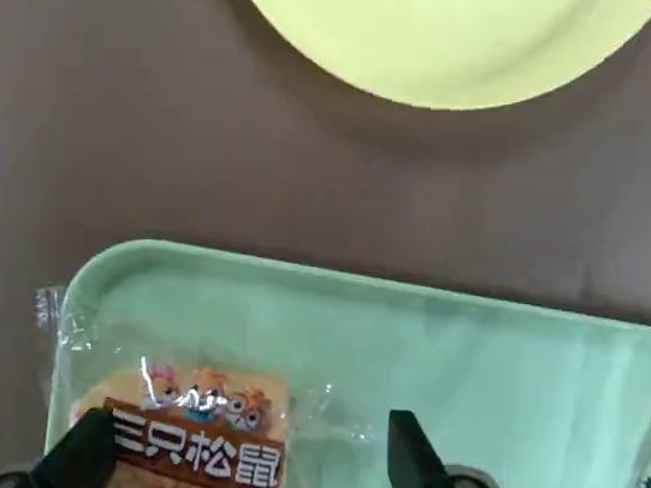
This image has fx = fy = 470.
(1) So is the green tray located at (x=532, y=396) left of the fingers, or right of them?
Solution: right
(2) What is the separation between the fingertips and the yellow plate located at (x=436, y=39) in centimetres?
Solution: 15
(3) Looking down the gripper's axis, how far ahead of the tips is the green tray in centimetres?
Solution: 5
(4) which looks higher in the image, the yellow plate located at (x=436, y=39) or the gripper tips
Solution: the yellow plate located at (x=436, y=39)
